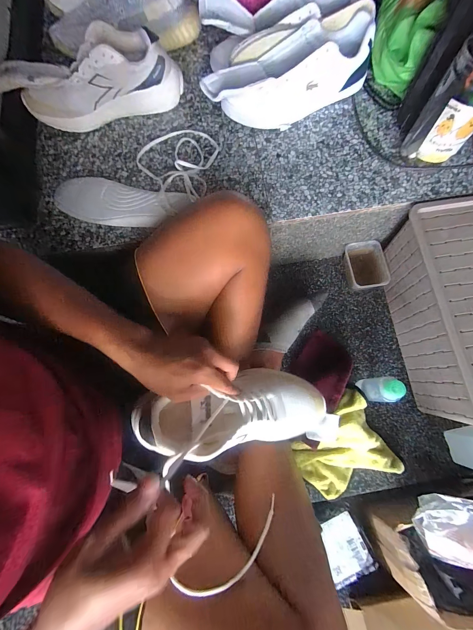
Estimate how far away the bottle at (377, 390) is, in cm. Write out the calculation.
Opposite edges: (355, 386), (405, 386)
True span ≈ 9.6 cm
Span in pixels = 405 - 355 = 50 px
Focal length ≈ 280 px
Distance from the camera = focal length × true span / span in pixels = 280 × 9.6 / 50 = 53.8 cm
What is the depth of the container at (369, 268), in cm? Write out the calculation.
Opposite edges: (360, 242), (369, 289)
True span ≈ 10.9 cm
Span in pixels = √((369 - 360)² + (289 - 242)²) = 48 px
Distance from the camera = focal length × true span / span in pixels = 280 × 10.9 / 48 = 63.6 cm
